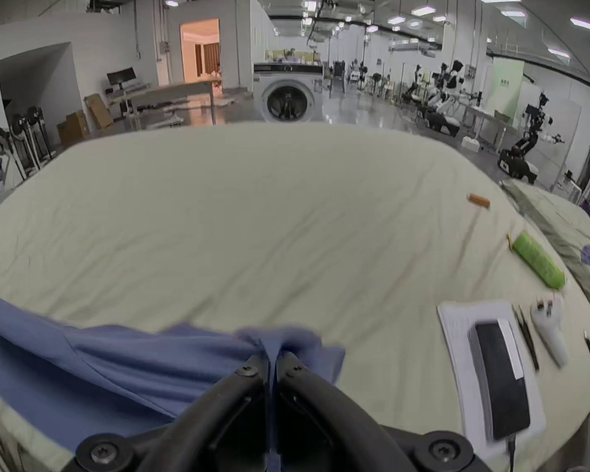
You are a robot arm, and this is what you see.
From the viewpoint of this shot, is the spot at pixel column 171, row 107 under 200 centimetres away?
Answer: No
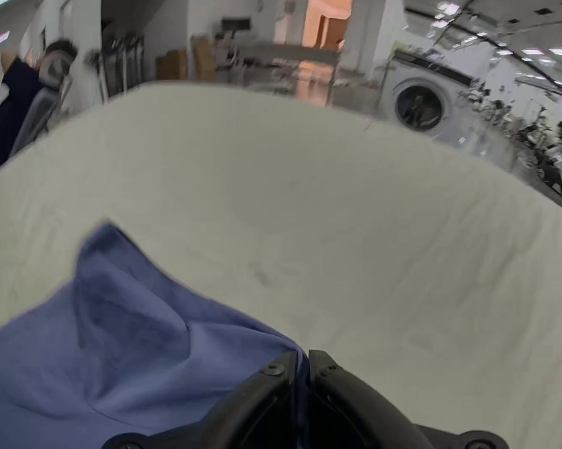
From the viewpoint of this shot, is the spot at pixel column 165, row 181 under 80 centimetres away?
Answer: Yes
